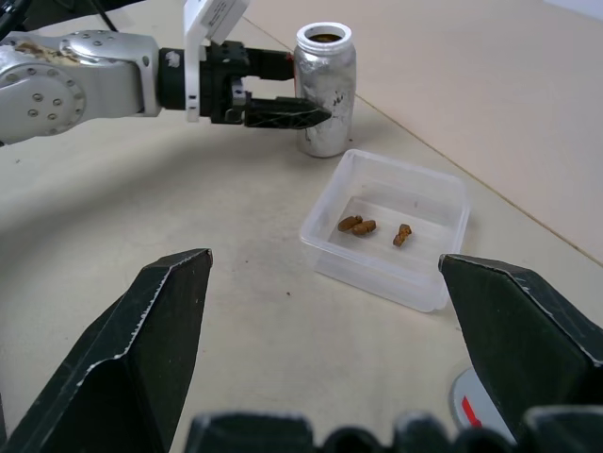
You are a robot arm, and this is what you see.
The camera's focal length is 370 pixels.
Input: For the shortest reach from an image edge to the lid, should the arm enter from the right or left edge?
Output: right
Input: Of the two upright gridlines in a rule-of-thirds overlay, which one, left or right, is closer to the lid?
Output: right
